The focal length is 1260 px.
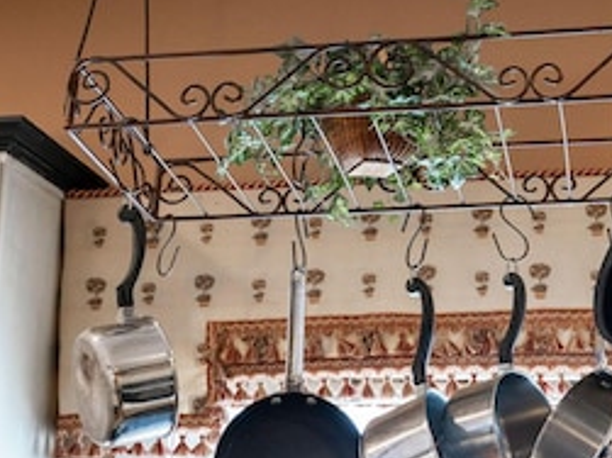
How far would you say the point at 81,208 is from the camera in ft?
7.21

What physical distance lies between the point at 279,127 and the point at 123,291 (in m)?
0.33

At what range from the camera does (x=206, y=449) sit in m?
2.07

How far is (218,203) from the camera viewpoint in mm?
2160

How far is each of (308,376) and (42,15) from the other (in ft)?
2.89

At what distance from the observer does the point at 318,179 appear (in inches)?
80.0

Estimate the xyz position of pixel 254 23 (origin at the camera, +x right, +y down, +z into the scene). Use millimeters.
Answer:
(-92, -375, 2308)

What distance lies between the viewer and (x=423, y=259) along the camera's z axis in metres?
2.02

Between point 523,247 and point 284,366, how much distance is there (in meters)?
0.43

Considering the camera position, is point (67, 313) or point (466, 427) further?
point (67, 313)

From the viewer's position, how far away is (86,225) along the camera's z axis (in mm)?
2191

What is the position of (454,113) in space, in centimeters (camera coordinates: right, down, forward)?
(20, -16, 170)

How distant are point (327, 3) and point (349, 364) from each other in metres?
0.68

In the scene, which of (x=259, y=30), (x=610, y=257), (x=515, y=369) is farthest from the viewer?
(x=259, y=30)

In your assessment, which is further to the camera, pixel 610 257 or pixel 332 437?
pixel 332 437

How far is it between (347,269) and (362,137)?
418 mm

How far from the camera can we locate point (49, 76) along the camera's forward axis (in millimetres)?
2361

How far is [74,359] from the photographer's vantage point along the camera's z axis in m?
1.88

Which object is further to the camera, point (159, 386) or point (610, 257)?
point (159, 386)

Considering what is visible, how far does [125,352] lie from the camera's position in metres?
1.83

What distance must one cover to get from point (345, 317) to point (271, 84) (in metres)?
0.48

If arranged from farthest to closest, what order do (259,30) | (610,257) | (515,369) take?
(259,30), (515,369), (610,257)

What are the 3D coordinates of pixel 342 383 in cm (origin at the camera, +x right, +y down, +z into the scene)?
(6, 25, 204)
